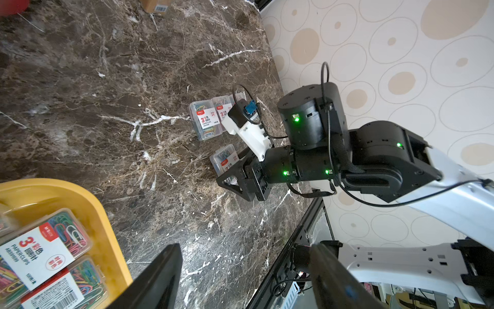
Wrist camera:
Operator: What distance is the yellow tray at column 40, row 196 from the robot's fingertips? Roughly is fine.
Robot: 22 centimetres
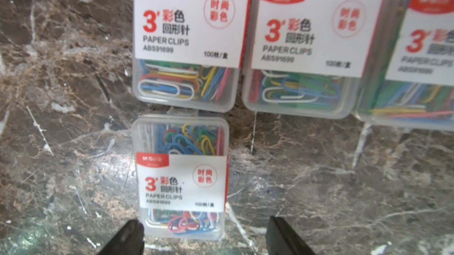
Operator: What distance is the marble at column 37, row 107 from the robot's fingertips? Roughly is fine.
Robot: 13 centimetres
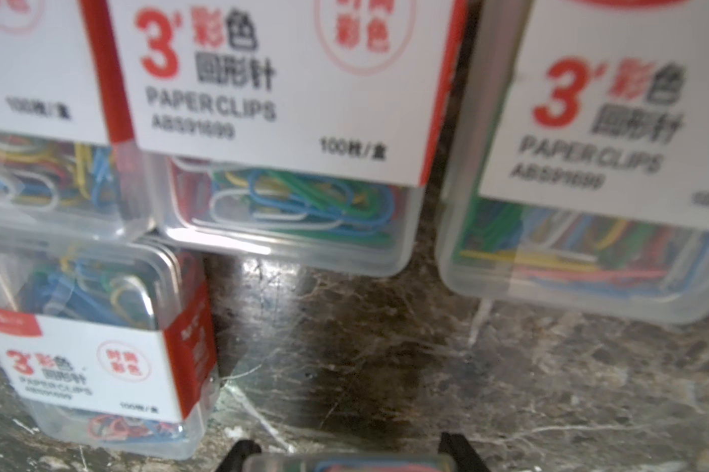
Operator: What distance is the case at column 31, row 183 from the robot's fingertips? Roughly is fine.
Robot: 10 centimetres
